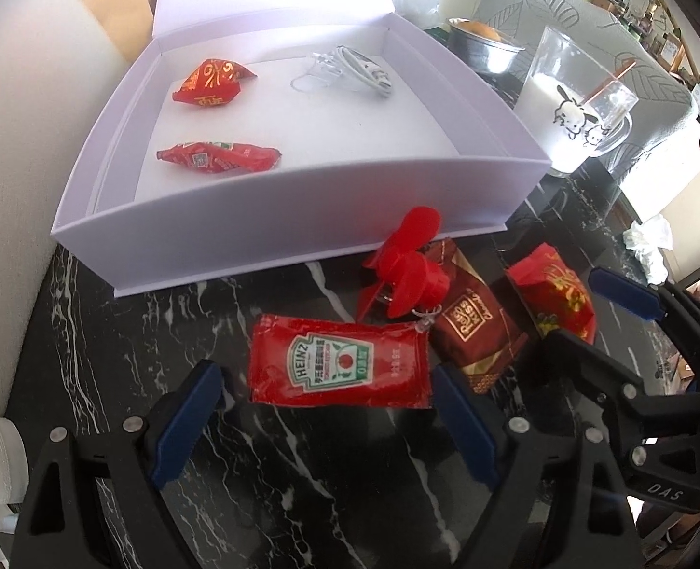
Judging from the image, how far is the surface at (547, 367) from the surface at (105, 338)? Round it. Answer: about 23 cm
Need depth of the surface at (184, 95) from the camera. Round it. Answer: about 16 cm
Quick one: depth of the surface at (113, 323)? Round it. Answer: about 11 cm
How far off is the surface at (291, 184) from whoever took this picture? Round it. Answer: about 9 cm
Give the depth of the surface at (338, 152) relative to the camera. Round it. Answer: about 17 cm
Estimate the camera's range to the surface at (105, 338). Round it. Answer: about 11 cm
